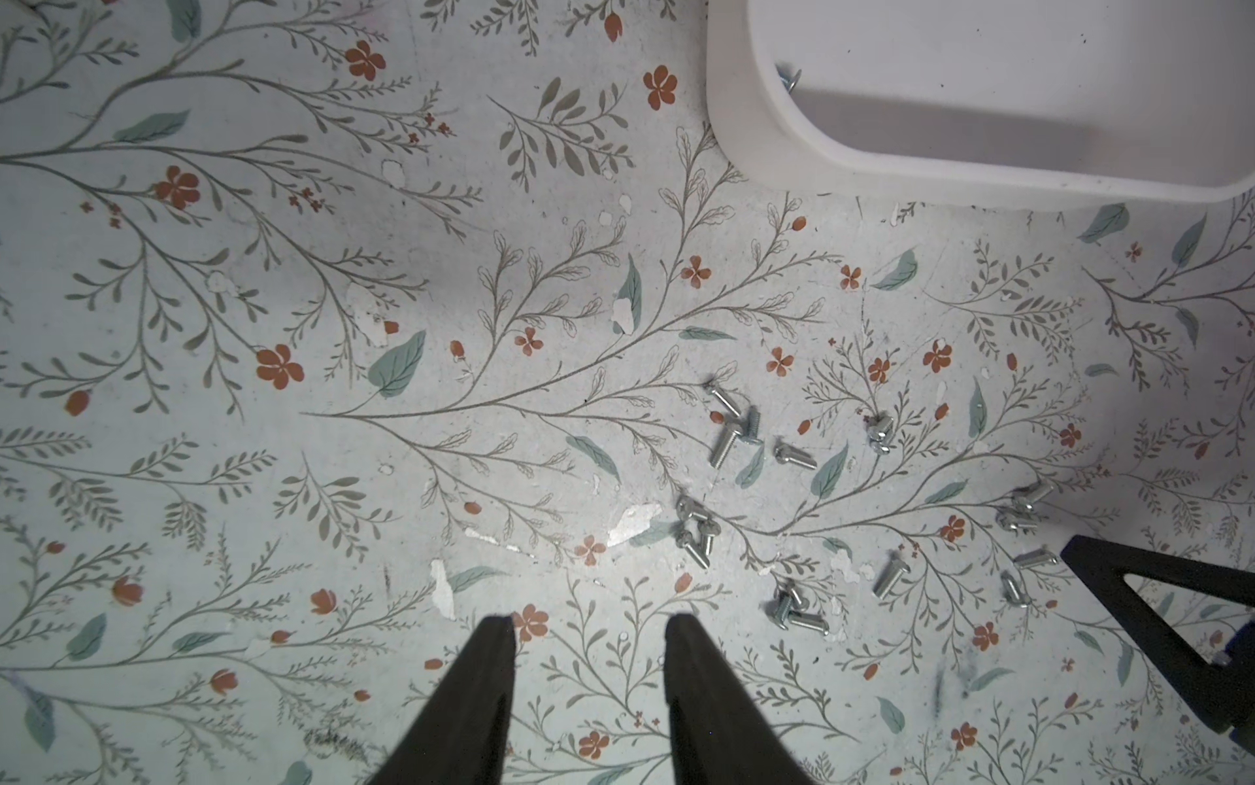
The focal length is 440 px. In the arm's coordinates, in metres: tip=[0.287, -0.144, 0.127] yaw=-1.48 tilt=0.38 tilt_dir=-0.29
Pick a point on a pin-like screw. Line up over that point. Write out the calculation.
Pin-like screw: pixel (899, 568)
Spot straight below the gripper: (563, 470)
Error right in the image ≈ 0.181 m
Error up in the image ≈ -0.058 m
Image right, in the arm's axes = (cos(yaw), sin(yaw)) = (cos(-1.48), sin(-1.48)) = (0.091, -0.996)
Image up, in the arm's axes = (-sin(yaw), cos(yaw)) = (0.996, 0.091)
Move = error right · image right + error up · image up = 0.181 · (0.091, -0.996) + (-0.058) · (0.996, 0.091) = (-0.041, -0.186) m
Goal = tip + move = (0.287, -0.144) + (-0.041, -0.186) = (0.246, -0.330) m
Length of the move = √((-0.041)² + (-0.186)²) = 0.190 m
Lined up already (within 0.02 m)? 0.190 ≥ 0.02, so no
